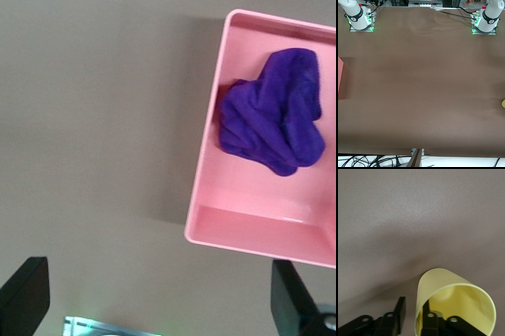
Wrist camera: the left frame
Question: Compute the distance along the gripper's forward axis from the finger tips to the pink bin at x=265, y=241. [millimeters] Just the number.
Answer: 383

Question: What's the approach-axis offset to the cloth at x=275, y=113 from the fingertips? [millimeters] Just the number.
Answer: 392

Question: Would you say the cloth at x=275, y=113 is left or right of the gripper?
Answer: right

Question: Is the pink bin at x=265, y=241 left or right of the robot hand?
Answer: right

